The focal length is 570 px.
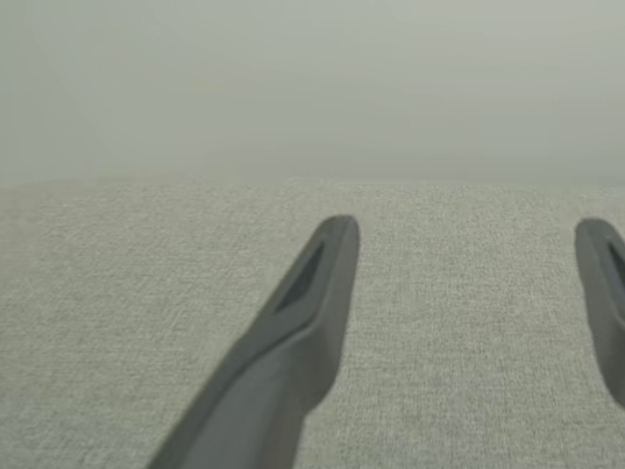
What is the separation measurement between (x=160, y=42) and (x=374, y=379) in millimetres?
589

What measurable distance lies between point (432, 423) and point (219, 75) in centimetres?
58.7

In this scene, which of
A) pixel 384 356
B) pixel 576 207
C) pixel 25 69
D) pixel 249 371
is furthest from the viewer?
pixel 25 69

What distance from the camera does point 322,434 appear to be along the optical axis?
230mm

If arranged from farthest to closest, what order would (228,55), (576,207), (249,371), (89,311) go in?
1. (228,55)
2. (576,207)
3. (89,311)
4. (249,371)

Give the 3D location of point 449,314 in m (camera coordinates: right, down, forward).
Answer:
(0.066, 0.040, 0.276)

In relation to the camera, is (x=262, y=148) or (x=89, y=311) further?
(x=262, y=148)

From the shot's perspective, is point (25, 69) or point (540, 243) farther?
point (25, 69)

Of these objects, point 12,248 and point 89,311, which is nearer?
point 89,311

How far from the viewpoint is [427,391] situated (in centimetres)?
23.9

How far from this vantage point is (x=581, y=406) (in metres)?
0.216

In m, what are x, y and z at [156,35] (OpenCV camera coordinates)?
(-0.174, -0.231, 0.720)

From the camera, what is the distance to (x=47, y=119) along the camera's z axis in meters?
0.821

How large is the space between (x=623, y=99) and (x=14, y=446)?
63.6 centimetres

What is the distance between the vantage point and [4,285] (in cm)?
35.1

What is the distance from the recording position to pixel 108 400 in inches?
10.43

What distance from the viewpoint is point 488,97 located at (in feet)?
2.133

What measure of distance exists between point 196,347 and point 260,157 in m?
0.511

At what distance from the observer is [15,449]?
252 mm

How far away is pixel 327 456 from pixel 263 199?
220 mm

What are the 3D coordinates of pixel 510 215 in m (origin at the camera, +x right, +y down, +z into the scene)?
(0.126, -0.011, 0.354)

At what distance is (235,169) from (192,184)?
0.347m

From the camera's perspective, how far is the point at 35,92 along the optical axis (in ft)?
2.634
